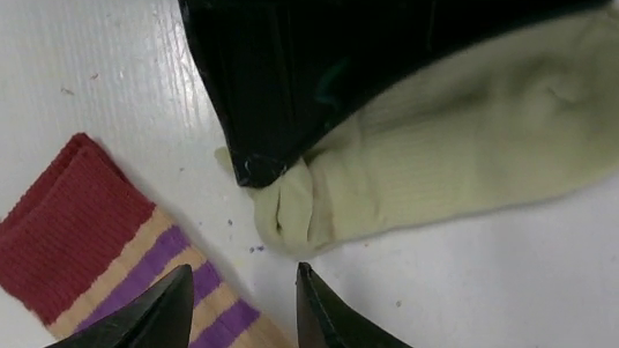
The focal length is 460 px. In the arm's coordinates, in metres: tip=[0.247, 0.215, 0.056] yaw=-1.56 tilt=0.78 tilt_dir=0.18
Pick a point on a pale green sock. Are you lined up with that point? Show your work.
Pale green sock: pixel (507, 124)
Going straight down, the gripper lands at: (265, 252)
Gap right in the picture ≈ 0.093 m
Gap up in the picture ≈ 0.052 m
Picture right, in the arm's axes = (cos(yaw), sin(yaw)) = (cos(-1.56), sin(-1.56)) = (0.011, -1.000)
Picture up, in the arm's axes = (-sin(yaw), cos(yaw)) = (1.000, 0.011)
Move = gap right × picture right + gap up × picture up = 0.093 × (0.011, -1.000) + 0.052 × (1.000, 0.011) = (0.053, -0.092) m
New position = tip + move = (0.247, 0.215) + (0.053, -0.092) = (0.300, 0.123) m
Length of the move = √(0.053² + (-0.092)²) = 0.106 m
Lined up (within 0.02 m)? 0.106 ≥ 0.02, so no
